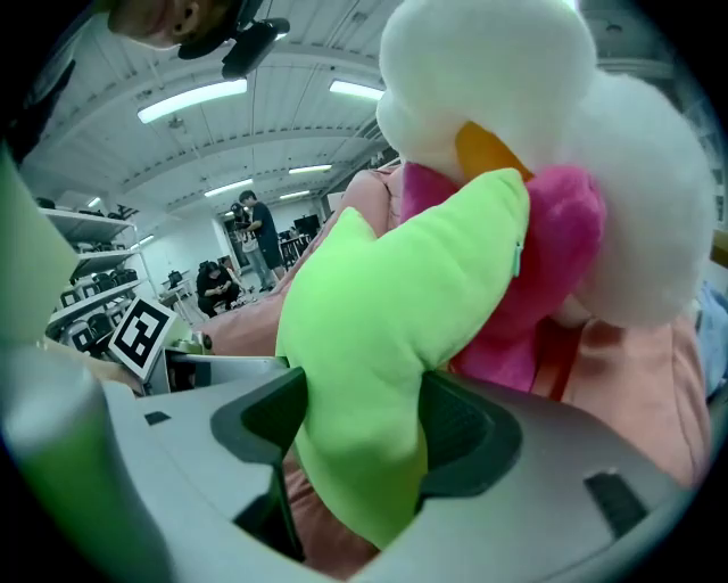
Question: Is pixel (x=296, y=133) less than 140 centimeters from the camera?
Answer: no

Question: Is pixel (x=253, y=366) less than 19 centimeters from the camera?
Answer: yes

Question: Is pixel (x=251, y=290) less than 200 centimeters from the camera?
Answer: no

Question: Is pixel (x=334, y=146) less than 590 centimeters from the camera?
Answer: yes

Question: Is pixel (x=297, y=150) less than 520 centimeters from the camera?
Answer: yes

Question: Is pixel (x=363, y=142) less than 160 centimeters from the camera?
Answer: no

